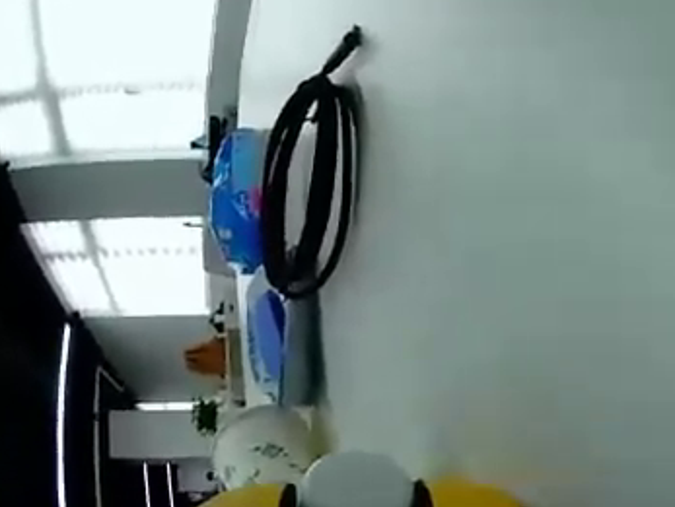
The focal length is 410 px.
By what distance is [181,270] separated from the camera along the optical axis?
3.832 meters

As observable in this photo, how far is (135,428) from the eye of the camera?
426.6cm

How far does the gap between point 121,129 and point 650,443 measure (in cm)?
300.2

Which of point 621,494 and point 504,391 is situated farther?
point 504,391

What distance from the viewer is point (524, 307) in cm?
9.3

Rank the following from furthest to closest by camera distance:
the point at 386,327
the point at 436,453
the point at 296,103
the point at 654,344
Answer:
1. the point at 296,103
2. the point at 386,327
3. the point at 436,453
4. the point at 654,344

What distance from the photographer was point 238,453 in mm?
228

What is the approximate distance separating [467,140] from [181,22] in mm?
2392

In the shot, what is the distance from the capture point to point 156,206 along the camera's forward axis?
304.1cm

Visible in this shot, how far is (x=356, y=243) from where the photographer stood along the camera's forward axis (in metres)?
0.209

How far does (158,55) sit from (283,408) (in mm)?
2453

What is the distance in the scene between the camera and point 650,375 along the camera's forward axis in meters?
0.057

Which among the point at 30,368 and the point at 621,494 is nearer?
the point at 621,494

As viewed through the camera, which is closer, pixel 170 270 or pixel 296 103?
pixel 296 103

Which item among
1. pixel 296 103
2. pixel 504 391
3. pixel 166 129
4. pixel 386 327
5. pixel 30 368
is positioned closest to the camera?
pixel 504 391

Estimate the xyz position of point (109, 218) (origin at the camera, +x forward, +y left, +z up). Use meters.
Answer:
(3.023, 1.884, 0.319)

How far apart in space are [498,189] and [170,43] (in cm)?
249.9

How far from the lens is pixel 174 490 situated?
4.197m

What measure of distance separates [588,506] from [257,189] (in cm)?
36.8

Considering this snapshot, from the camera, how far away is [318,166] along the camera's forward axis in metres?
0.200

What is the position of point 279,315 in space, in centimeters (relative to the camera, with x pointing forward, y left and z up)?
(32.2, 4.7, -4.9)

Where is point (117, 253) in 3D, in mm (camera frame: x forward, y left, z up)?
(3439, 2048, 35)

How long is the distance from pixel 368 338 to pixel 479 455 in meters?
0.093
